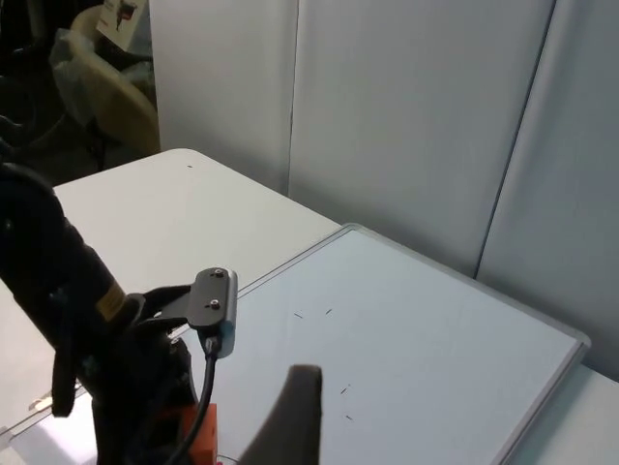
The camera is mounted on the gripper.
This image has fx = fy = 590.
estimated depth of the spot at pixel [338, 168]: 39.6 in
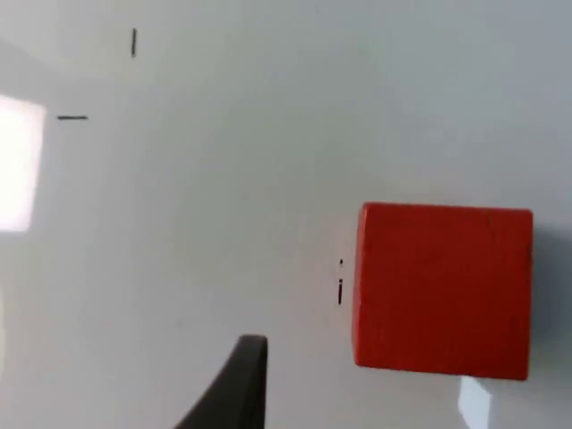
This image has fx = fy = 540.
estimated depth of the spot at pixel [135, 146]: 9.8 in
